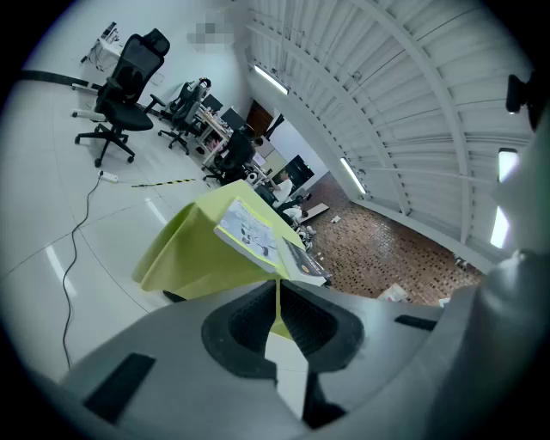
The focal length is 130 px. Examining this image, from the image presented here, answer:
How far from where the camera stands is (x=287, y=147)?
6.810 meters

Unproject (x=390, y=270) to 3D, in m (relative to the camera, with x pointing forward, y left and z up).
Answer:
(1.889, -2.147, -0.998)

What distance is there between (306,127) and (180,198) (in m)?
4.111

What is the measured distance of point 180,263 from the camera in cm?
32.5

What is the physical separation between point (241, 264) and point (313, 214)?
5.645 meters

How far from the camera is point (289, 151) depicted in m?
6.980

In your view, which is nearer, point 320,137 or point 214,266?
point 214,266

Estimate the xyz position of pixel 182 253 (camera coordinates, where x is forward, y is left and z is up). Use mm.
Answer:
(315, 266, -101)

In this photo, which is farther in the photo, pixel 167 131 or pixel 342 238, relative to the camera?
pixel 342 238

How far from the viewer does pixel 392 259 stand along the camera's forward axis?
2006 millimetres

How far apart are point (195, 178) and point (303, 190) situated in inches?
283.72

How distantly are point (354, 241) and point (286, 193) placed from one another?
2190 mm

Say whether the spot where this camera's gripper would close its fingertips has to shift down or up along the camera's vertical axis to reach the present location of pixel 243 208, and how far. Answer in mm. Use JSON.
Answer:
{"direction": "up", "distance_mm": 86}

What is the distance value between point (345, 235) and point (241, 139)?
3.541 metres

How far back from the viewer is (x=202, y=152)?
2745 millimetres

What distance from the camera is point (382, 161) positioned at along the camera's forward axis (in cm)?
206.6

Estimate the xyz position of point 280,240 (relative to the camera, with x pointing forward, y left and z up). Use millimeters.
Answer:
(512, -15, -91)

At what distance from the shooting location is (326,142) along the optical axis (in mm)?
3447

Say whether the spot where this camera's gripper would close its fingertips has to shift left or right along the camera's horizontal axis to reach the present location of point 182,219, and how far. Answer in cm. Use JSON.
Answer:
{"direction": "left", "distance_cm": 25.2}

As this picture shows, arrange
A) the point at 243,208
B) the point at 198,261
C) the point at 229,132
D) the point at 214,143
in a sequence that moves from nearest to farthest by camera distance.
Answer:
the point at 198,261 → the point at 243,208 → the point at 229,132 → the point at 214,143

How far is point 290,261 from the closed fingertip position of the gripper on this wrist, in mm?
344

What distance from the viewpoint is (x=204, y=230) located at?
0.304 meters

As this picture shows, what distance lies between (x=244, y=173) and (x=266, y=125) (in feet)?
14.851

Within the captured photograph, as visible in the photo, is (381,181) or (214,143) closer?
(381,181)

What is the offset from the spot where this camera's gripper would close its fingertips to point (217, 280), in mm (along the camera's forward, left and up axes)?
(249, 190, -142)

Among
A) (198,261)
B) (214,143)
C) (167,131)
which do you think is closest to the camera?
(198,261)

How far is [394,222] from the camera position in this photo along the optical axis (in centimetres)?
250.6
